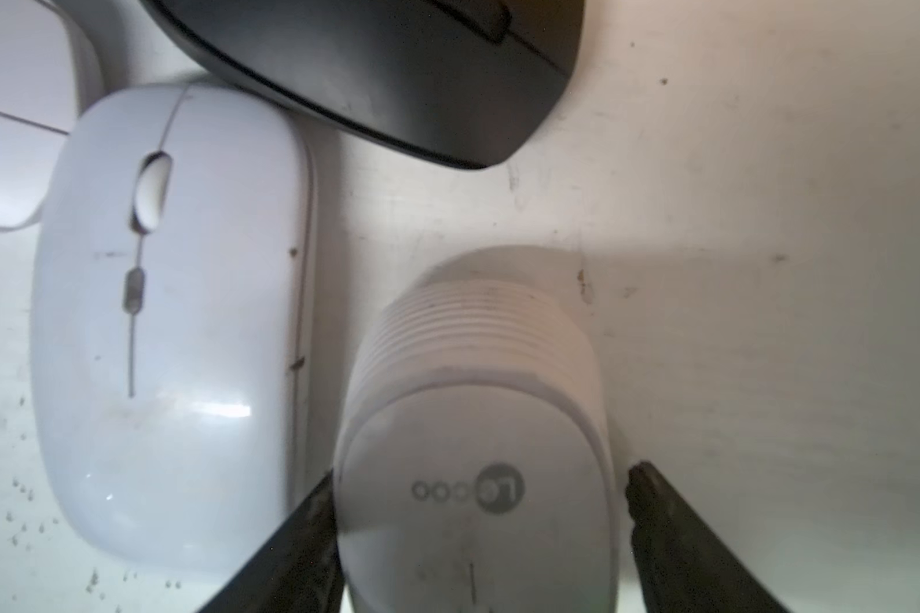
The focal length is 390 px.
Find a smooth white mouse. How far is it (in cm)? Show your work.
Location: (170, 326)
Opposite edges: (158, 569), (183, 82)
Size in pixels = √((183 - 158)² + (569 - 82)²) = 488 px
Physical size ≈ 10.2 cm
Depth = focal length · physical size / size in pixels = 390 · 10.2 / 488 = 8.2 cm
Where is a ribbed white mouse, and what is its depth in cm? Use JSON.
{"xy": [477, 428], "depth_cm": 7.1}
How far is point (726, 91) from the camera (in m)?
0.093
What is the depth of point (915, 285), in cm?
9.5
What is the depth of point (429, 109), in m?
0.075
